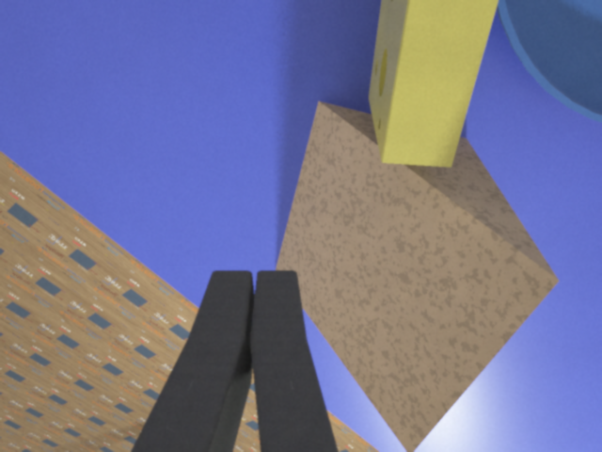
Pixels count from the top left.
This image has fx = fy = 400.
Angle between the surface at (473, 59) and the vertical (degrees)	90
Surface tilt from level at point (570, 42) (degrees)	20
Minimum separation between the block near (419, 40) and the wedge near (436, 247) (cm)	0.7
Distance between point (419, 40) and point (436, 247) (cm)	7.5
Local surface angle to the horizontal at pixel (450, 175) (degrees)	90
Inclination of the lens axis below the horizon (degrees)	54
